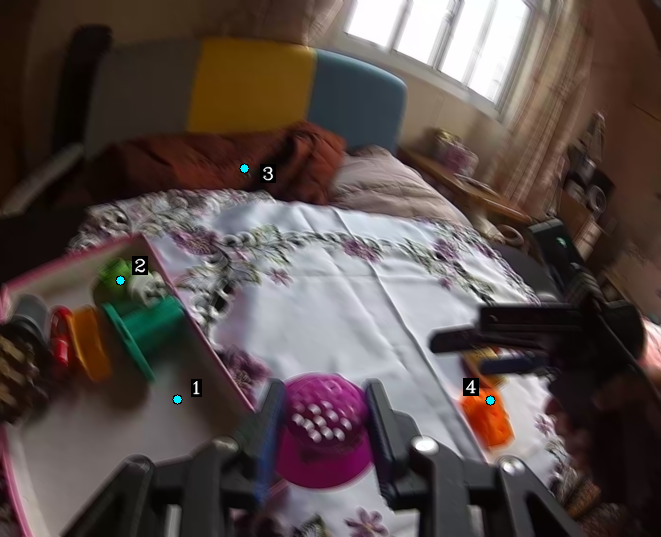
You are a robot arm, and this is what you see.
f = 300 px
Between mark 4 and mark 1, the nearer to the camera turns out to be mark 1.
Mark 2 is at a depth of 20.2 centimeters.
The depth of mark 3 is 65.7 centimeters.
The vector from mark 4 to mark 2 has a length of 35.4 centimeters.
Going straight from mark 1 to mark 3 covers 58.4 centimeters.
